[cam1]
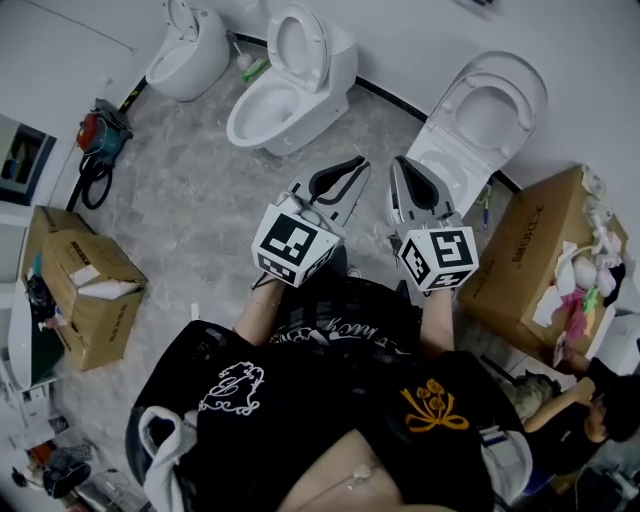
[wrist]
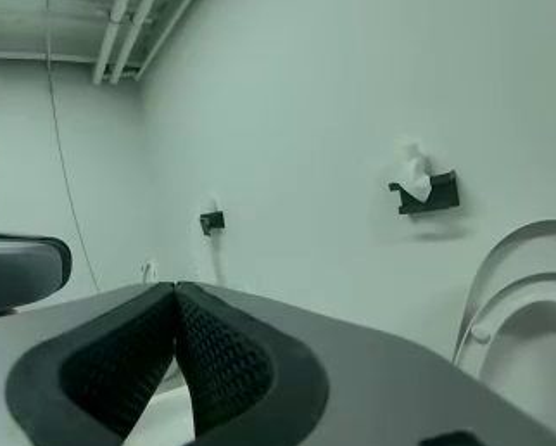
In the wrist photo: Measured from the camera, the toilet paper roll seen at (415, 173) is 0.73 meters away.
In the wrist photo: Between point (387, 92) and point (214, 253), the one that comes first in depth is point (387, 92).
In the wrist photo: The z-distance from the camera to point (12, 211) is 1.39 meters.
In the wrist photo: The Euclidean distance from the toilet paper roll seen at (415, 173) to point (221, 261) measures 1.20 meters.
